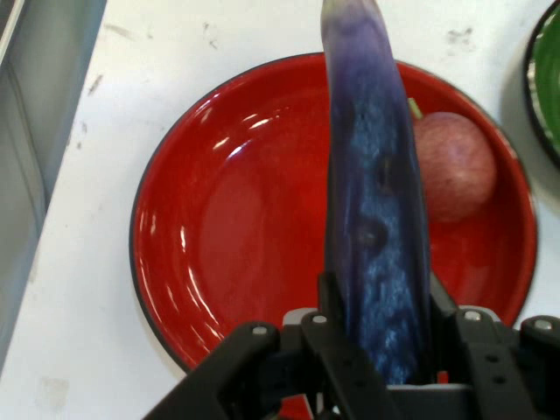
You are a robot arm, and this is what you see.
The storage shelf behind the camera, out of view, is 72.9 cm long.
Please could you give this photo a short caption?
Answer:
Robot gripper with an eggplant over a red plate
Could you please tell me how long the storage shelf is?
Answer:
72.9 cm
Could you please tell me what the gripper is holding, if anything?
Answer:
The gripper appears to be holding a long, dark purple eggplant.
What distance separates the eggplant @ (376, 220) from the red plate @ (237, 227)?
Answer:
206 millimetres.
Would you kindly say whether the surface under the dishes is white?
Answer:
Yes, it is white.
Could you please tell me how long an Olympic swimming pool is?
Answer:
An Olympic swimming pool is 50 metres long.
